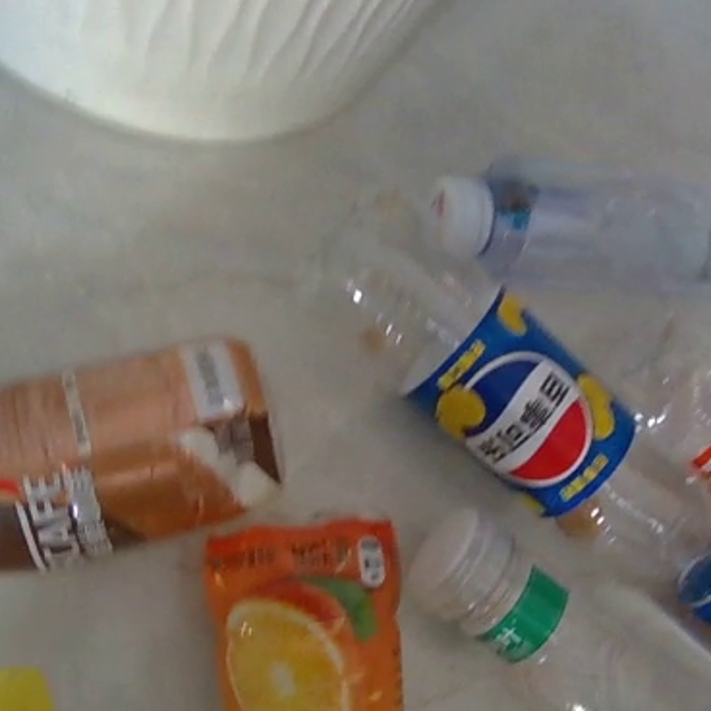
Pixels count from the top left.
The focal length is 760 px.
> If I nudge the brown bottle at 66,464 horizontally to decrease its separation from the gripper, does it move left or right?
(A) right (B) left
A
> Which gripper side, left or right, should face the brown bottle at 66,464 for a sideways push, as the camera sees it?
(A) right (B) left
B
